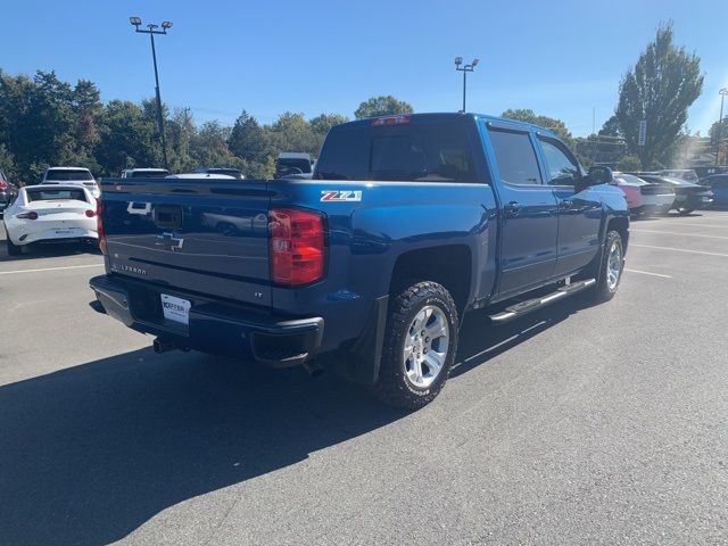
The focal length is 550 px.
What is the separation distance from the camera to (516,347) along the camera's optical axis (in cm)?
519

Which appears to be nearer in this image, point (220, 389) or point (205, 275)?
point (205, 275)

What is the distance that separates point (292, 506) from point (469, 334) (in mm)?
3224

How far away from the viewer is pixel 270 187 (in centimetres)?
298

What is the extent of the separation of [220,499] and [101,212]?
245cm

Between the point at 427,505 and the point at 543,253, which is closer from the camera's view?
the point at 427,505

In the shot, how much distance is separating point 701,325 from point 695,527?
12.9ft

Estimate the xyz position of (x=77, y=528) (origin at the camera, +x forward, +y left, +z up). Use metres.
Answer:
(2.57, 1.33, -1.18)

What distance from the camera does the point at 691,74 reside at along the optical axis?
136ft

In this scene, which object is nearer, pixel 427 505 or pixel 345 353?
pixel 427 505

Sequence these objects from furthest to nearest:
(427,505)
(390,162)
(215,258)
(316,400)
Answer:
(390,162) → (316,400) → (215,258) → (427,505)

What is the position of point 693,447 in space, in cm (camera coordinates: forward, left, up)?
(332, -197, -105)

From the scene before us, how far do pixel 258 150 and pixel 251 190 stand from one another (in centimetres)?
6860

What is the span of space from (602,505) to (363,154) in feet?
11.4

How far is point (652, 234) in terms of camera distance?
1480 centimetres

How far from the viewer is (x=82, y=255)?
1093 centimetres

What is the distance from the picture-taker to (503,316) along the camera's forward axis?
454 centimetres

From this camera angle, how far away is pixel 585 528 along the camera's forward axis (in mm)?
2576

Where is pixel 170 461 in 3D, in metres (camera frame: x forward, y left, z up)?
(3.18, 1.11, -1.08)

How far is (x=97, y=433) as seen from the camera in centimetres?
350

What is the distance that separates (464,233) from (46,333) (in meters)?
4.37

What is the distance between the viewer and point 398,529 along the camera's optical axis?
2570mm

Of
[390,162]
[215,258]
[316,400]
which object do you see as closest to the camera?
[215,258]
